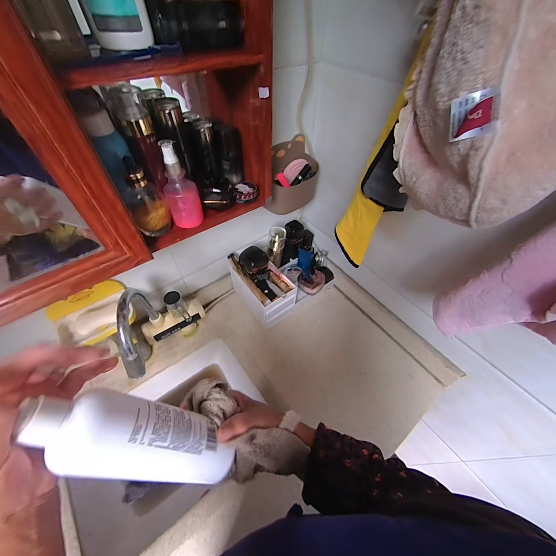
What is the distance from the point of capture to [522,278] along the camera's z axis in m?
0.310

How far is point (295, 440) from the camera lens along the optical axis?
0.339m

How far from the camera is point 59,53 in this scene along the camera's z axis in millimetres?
260

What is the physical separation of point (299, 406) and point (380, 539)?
1.341 ft

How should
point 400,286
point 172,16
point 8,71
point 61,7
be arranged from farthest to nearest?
point 400,286
point 172,16
point 61,7
point 8,71

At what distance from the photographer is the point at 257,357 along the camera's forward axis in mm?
648

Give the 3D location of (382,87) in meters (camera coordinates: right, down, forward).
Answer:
(0.189, -0.345, 0.441)

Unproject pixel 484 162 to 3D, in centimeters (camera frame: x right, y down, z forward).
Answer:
(16.5, -9.2, 19.4)

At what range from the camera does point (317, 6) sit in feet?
1.477

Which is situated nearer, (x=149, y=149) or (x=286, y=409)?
(x=149, y=149)

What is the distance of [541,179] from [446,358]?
540 mm

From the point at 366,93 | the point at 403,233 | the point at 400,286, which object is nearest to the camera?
the point at 366,93

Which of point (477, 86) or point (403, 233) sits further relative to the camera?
point (403, 233)

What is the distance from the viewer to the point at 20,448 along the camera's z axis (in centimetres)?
17.9

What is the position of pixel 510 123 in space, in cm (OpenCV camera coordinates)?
(17.4, -11.6, 18.2)

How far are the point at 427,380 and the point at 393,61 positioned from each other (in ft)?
2.252

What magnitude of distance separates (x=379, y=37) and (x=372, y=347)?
660mm

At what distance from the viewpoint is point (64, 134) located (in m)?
0.245

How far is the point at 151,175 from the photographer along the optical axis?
1.282 ft

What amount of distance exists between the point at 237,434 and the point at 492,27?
1.363 feet

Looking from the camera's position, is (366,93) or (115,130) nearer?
(115,130)

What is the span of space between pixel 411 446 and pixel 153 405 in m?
1.071

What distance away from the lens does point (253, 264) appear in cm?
64.4
